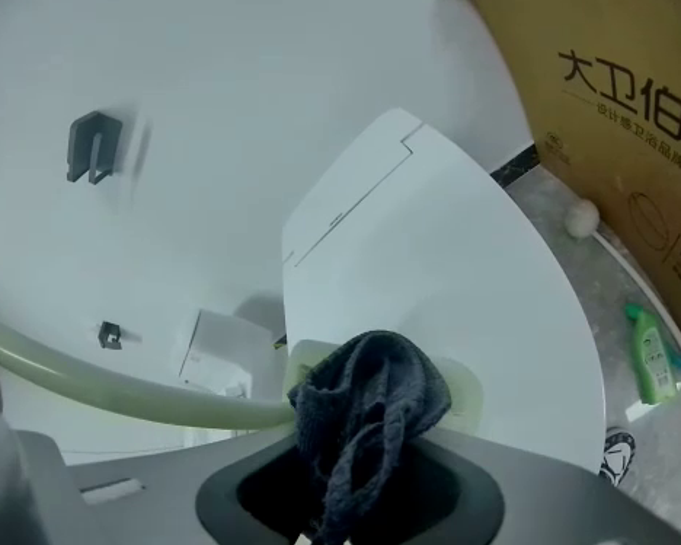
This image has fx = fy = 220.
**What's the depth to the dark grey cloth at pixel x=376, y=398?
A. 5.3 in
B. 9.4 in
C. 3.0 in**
C

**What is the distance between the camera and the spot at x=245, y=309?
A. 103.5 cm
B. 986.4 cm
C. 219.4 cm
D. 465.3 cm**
A

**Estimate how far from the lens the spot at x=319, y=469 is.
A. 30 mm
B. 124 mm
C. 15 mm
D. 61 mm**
D

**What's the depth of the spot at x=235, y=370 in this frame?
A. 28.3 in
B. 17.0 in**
A

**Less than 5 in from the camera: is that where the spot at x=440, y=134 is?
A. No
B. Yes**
A

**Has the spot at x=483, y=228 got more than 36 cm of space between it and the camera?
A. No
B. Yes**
A

